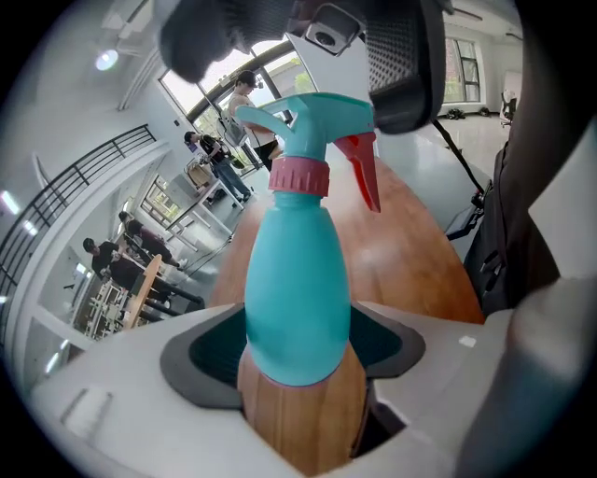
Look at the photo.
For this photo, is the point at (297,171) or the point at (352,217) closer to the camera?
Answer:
The nearer one is the point at (297,171).
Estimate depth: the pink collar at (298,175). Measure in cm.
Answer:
It's about 8.2 cm away.
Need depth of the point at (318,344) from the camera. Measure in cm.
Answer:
Estimated at 8.1 cm.
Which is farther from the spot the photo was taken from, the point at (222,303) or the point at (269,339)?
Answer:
The point at (222,303) is the farther one.
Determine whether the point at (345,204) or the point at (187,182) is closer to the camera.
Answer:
I'd say the point at (345,204).
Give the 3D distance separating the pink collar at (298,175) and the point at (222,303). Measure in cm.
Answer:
The distance is about 38.5 cm.
